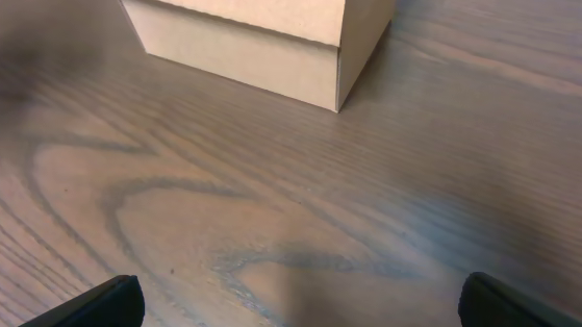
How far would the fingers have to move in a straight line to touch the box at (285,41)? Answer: Approximately 16.9 centimeters.
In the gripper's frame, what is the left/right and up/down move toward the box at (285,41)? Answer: Left: 0.9 centimeters and up: 6.0 centimeters.
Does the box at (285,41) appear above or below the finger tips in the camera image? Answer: Above.
